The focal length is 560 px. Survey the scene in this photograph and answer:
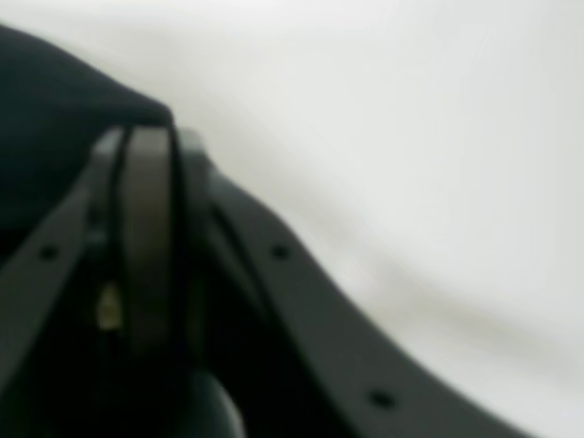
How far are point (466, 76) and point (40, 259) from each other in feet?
0.412

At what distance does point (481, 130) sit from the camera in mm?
161

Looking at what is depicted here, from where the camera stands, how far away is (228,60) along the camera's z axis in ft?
0.575

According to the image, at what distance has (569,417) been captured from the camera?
153 mm

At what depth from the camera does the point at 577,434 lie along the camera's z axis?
0.153 metres

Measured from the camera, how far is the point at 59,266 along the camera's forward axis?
0.254 feet

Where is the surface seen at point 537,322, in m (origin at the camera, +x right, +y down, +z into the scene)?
(0.058, 0.025, 0.156)

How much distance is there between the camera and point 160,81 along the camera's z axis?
17.9 cm

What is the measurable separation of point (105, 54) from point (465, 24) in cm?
11.1

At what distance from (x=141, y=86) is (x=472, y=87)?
0.098 m

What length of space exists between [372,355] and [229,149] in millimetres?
115

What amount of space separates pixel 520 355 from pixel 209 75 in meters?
0.115

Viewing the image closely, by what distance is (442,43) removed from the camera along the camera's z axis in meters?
0.164

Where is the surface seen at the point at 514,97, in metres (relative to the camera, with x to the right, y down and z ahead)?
(0.056, -0.032, 0.160)

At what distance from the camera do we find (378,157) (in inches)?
6.49

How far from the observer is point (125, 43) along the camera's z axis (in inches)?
7.17

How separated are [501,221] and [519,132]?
23 mm

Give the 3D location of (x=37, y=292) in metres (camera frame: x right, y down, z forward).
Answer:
(-0.035, 0.010, 0.072)
